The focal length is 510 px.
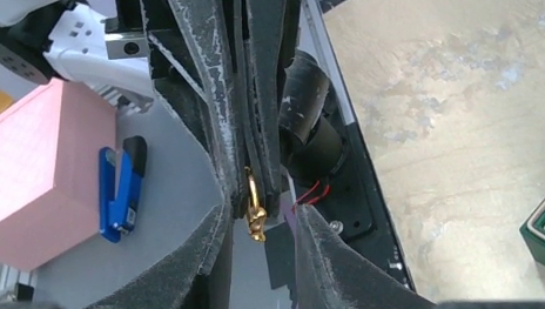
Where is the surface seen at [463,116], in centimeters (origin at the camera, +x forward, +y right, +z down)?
(47.9, 17.9, -3.5)

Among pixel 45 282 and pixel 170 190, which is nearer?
pixel 170 190

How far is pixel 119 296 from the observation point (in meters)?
0.080

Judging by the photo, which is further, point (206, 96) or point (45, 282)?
point (45, 282)

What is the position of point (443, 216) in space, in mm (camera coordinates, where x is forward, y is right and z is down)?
(440, 147, 54)

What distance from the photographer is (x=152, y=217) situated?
0.641 metres

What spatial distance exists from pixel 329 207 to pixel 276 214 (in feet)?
1.139

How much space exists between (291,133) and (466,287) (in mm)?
184

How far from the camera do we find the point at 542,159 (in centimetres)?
41.8

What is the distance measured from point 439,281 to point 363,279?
0.356m

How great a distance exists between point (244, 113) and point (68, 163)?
55.0 cm

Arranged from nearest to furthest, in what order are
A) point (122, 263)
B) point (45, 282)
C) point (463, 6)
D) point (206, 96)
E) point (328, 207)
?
1. point (206, 96)
2. point (328, 207)
3. point (463, 6)
4. point (122, 263)
5. point (45, 282)

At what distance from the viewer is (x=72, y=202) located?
0.623 metres

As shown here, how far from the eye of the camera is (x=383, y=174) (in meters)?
0.496

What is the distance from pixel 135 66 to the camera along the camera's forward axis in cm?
46.8

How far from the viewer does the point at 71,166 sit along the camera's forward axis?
0.645 metres

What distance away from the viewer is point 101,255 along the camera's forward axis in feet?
2.164

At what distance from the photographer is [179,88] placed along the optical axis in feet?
0.640

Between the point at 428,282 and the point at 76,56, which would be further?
the point at 76,56

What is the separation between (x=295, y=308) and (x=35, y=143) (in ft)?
1.382

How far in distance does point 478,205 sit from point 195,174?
0.340 meters

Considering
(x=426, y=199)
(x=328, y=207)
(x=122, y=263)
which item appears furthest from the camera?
(x=122, y=263)

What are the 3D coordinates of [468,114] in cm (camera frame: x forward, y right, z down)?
(47.7, 18.2, -3.7)
